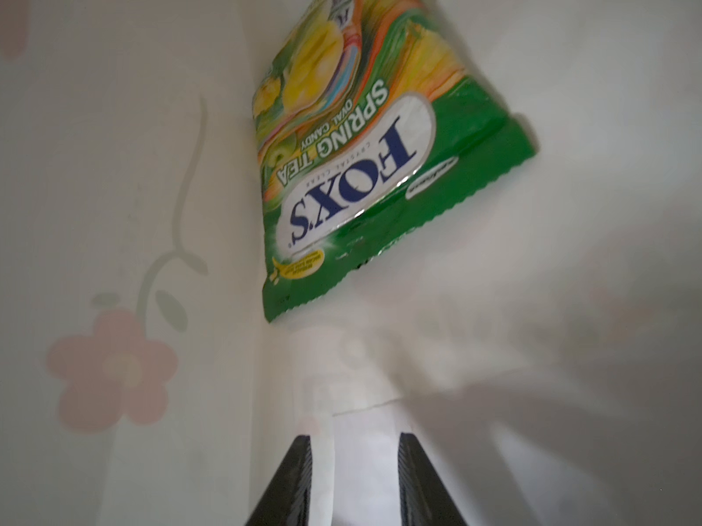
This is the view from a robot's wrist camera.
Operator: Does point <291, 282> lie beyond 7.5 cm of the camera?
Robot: Yes
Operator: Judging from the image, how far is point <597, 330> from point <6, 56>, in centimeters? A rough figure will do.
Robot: About 20 cm
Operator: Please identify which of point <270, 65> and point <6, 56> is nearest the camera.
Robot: Point <6, 56>
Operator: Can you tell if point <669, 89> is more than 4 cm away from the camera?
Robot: Yes
